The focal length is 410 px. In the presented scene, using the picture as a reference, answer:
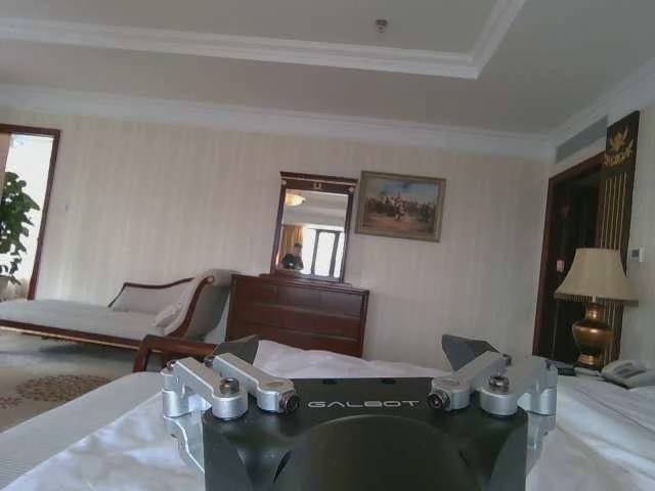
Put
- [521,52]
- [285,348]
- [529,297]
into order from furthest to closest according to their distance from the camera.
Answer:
1. [529,297]
2. [521,52]
3. [285,348]

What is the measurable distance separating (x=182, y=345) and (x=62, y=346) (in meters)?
2.46

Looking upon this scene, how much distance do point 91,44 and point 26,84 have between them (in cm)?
148.4

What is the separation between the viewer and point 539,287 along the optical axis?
354.2cm

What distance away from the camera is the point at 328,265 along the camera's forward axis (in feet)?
12.23

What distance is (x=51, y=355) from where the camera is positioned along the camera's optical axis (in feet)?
10.68

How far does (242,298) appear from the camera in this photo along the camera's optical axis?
10.903 ft

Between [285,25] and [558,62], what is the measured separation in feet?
5.84

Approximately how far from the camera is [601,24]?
2150mm

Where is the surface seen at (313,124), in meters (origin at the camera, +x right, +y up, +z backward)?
(-0.141, 1.205, -3.833)

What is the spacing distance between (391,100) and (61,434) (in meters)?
3.10

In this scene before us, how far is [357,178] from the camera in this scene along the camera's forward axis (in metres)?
3.78

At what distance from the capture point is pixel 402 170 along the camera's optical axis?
376.4 cm

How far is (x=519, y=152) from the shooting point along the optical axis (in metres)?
3.71

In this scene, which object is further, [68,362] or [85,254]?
[85,254]

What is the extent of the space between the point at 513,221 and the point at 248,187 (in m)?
2.48

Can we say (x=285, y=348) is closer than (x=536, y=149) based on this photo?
Yes

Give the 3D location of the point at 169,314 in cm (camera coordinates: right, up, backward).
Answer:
(-125.5, -50.2, -317.9)

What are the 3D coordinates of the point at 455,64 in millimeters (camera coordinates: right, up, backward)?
(894, 1306, -2814)

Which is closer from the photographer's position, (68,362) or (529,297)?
(68,362)

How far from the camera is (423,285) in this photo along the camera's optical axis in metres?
3.69

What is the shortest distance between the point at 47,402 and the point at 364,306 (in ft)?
7.20

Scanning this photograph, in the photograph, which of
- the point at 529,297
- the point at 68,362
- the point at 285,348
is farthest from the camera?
the point at 529,297
